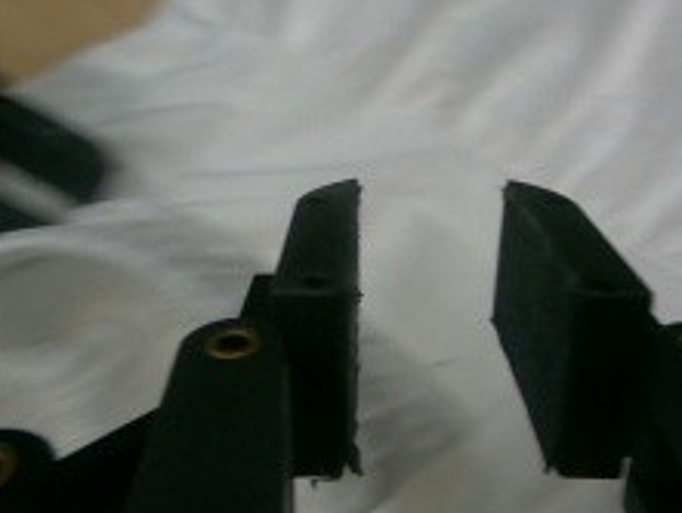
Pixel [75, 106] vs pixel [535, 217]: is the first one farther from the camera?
Yes
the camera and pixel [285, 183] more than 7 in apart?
Yes
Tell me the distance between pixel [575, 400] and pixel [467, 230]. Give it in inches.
Roughly 6.9 in
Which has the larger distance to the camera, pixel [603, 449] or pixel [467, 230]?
Pixel [467, 230]
